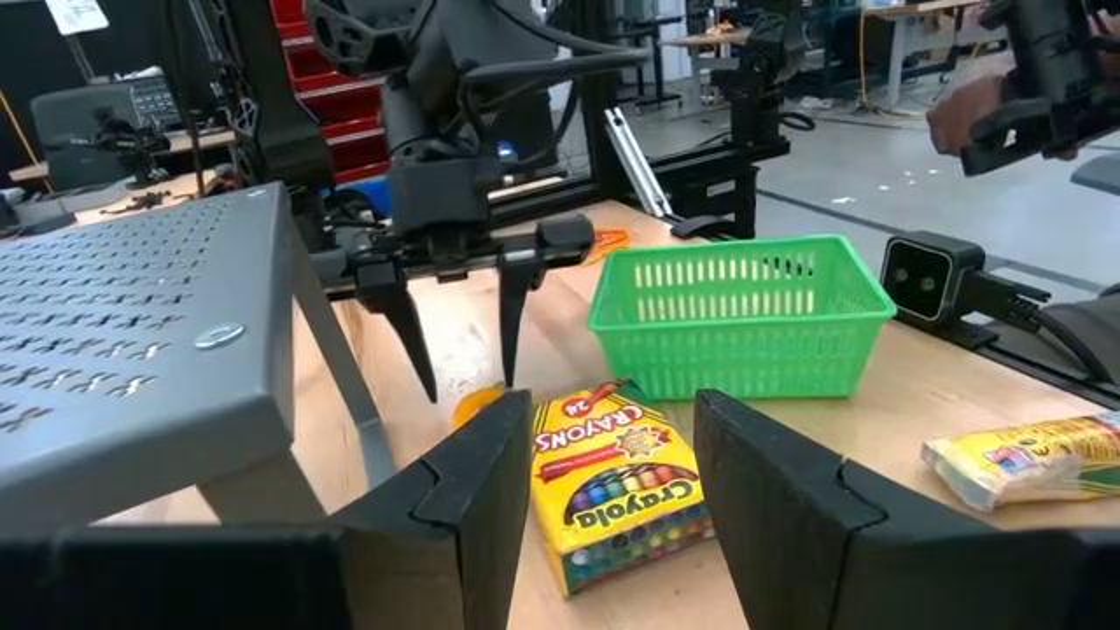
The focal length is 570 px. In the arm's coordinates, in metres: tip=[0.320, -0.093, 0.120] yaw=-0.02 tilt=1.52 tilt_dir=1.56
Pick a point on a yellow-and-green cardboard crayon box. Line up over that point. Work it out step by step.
Yellow-and-green cardboard crayon box: pixel (618, 485)
Spot straight below the gripper: below the picture
Gap right in the picture ≈ -0.008 m
Gap up in the picture ≈ 0.100 m
Picture right, in the arm's axes = (cos(yaw), sin(yaw)) = (cos(-0.02), sin(-0.02)) = (1.000, -0.020)
Picture up, in the arm's axes = (-sin(yaw), cos(yaw)) = (0.020, 1.000)
Move = gap right × picture right + gap up × picture up = -0.008 × (1.000, -0.020) + 0.100 × (0.020, 1.000) = (-0.006, 0.100) m
Goal = tip + move = (0.320, -0.093) + (-0.006, 0.100) = (0.314, 0.007) m
Length of the move = √((-0.006)² + 0.100²) = 0.100 m
Lined up before moving (within 0.02 m)? 0.100 ≥ 0.02, so no
